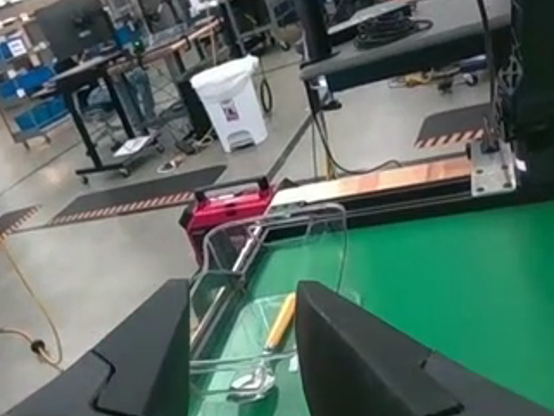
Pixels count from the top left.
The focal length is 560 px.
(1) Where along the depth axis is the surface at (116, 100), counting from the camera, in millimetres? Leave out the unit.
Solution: 4694
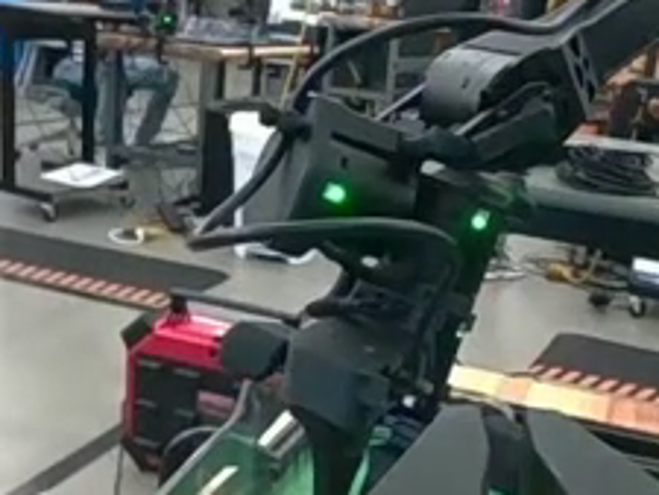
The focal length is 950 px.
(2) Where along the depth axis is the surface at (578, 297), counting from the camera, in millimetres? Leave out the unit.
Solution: 3939
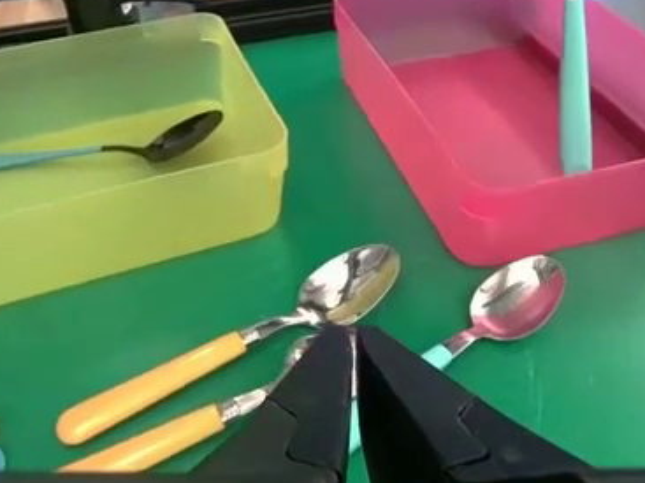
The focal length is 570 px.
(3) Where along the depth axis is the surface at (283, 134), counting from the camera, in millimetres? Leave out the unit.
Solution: 316
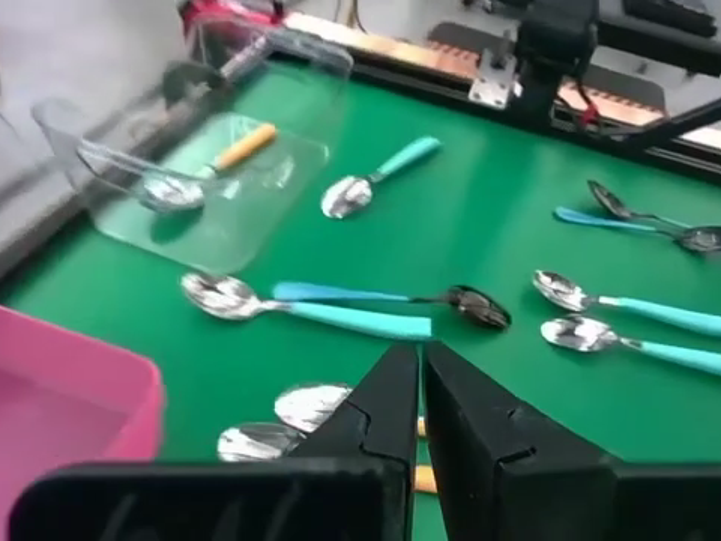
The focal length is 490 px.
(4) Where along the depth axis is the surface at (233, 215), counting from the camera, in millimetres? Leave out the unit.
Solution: 457
